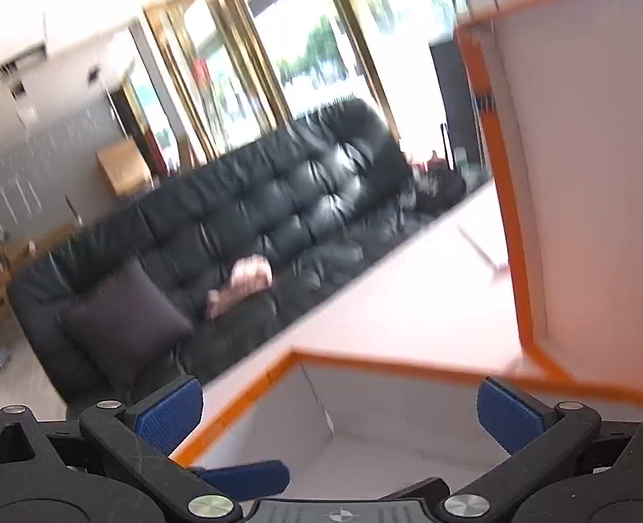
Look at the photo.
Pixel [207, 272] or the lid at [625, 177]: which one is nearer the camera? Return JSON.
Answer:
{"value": "lid at [625, 177]"}
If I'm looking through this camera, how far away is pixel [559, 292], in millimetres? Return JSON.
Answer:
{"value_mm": 328}
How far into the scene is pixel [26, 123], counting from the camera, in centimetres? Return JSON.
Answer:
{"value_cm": 454.4}
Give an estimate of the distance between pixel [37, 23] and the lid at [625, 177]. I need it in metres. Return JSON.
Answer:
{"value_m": 4.332}
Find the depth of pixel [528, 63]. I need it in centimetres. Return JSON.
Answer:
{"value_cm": 25.1}
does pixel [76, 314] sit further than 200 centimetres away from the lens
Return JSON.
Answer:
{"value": false}
